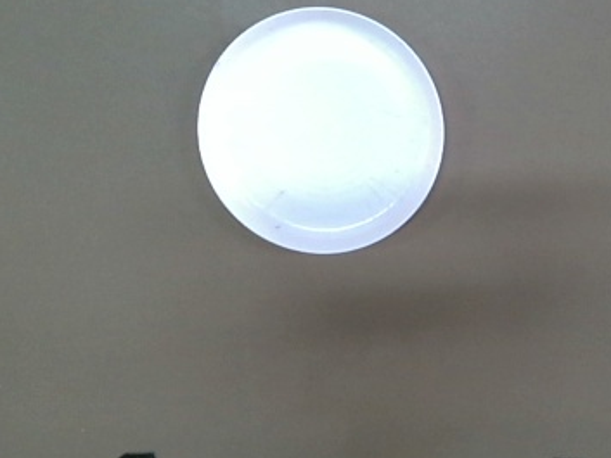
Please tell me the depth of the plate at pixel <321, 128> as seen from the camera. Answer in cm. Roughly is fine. About 52 cm
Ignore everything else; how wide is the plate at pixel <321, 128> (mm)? About 185 mm
